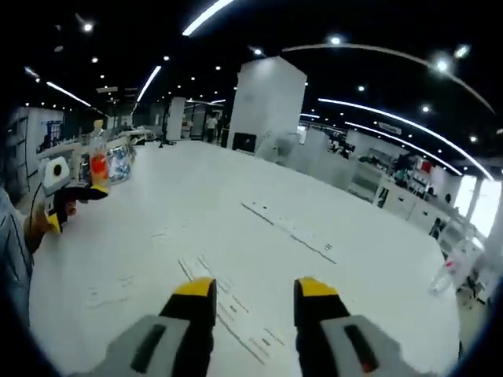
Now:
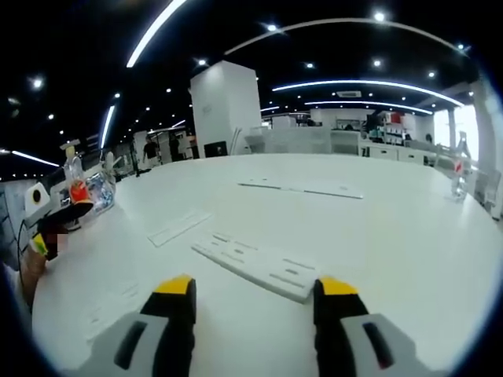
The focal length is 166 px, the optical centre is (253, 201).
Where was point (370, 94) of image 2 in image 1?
[410, 135]
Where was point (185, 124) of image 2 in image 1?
[224, 104]
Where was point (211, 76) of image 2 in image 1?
[262, 68]
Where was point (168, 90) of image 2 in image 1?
[217, 68]
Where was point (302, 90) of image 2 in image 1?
[346, 109]
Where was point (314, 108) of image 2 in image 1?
[353, 130]
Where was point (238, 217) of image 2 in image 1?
[223, 245]
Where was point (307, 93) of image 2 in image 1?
[350, 113]
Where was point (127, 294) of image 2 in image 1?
[124, 281]
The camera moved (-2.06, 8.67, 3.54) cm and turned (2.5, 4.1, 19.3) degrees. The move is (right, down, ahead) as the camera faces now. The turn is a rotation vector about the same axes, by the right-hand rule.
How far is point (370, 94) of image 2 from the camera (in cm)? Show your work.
Same point in image 1: (410, 135)
Lens distortion: too large to triangulate
Estimated depth: about 388.7 cm
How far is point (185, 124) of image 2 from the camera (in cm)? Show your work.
Same point in image 1: (224, 104)
Lens distortion: too large to triangulate
Estimated depth: about 502.9 cm
